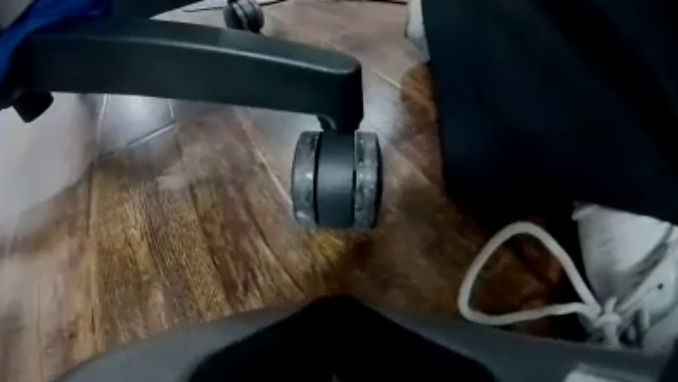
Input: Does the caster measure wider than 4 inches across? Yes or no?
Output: no
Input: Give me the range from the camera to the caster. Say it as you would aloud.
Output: five inches
